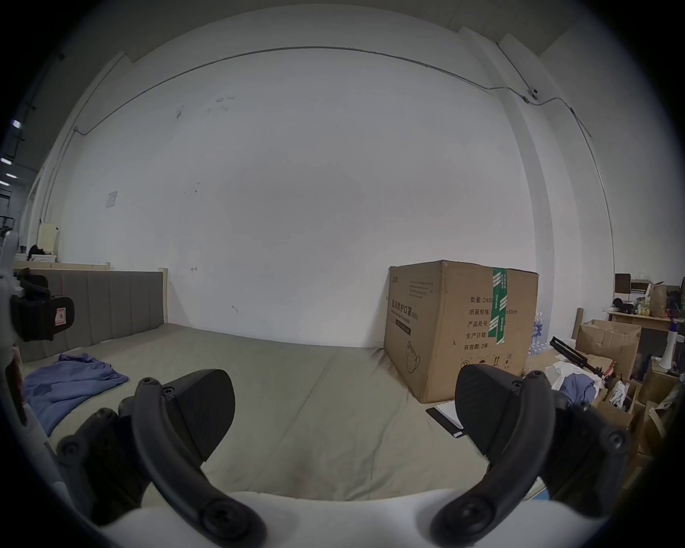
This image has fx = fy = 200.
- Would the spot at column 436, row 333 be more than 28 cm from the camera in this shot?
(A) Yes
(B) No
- A
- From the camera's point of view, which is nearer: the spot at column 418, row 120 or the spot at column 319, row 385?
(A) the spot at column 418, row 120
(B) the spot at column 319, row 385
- B
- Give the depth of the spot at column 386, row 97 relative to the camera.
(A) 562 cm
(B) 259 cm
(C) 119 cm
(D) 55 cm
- C
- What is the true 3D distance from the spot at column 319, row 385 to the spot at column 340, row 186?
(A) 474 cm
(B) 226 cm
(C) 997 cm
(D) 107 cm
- D
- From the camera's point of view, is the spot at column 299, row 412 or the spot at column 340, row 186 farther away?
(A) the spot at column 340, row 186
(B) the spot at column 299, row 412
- A
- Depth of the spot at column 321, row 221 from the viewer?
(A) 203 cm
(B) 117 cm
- B
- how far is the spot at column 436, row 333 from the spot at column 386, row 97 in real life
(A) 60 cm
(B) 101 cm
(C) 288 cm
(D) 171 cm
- D
